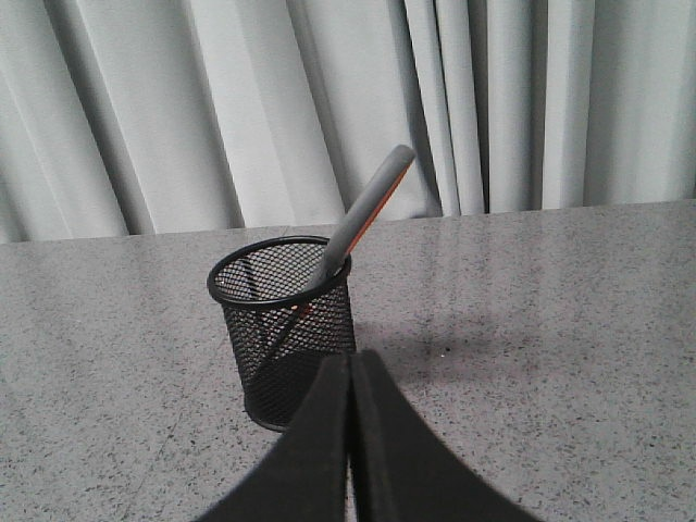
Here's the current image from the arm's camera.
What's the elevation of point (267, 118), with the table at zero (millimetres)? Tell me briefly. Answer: Its height is 127mm.
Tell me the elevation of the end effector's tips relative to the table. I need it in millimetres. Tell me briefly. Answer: I'd estimate 158mm.
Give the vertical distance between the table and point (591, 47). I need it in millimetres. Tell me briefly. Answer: It's 162mm up.
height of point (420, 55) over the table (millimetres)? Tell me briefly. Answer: It's 174mm up.
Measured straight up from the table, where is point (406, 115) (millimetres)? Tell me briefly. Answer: It's 111mm up.
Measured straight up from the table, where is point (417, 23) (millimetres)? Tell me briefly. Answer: Its height is 206mm.
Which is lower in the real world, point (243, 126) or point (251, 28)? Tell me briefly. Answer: Point (243, 126) is lower.
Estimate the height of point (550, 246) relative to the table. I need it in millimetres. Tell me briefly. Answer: It's 0mm up.
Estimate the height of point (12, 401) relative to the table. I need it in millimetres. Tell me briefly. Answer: Its height is 0mm.
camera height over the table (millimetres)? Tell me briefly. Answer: It's 237mm up.
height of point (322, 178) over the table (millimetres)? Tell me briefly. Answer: It's 49mm up.
